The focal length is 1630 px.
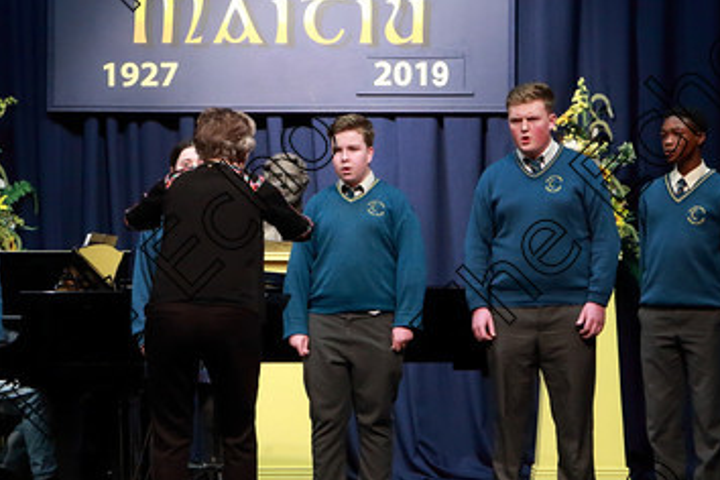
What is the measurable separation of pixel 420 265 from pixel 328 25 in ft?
8.49

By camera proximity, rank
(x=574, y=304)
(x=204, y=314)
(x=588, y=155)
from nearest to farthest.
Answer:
1. (x=204, y=314)
2. (x=574, y=304)
3. (x=588, y=155)

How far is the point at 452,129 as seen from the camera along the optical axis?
8.46m

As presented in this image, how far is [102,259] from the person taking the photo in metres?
6.10

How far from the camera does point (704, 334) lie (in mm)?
6049

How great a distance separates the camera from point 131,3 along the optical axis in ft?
27.7

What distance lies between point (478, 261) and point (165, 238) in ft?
5.74

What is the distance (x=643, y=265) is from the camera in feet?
20.4

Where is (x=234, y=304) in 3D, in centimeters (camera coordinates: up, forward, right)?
(-19, 470, -36)

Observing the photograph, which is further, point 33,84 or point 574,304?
point 33,84

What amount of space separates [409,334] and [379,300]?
191 mm

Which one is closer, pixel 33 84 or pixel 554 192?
pixel 554 192

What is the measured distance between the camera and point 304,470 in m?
7.85

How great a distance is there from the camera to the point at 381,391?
6155 millimetres

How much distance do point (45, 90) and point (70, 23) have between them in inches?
15.2

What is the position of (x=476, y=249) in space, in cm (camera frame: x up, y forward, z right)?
(-3, 611, 44)

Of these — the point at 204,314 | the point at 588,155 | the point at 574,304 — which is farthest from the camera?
the point at 588,155

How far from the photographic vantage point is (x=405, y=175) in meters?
8.44

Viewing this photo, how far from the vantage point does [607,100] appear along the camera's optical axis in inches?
328

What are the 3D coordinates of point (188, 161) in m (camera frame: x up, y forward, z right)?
(0.29, 6.00, -0.63)

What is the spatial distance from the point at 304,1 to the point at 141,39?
34.1 inches

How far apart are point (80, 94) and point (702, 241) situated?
12.2 feet

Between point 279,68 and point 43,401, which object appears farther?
point 279,68
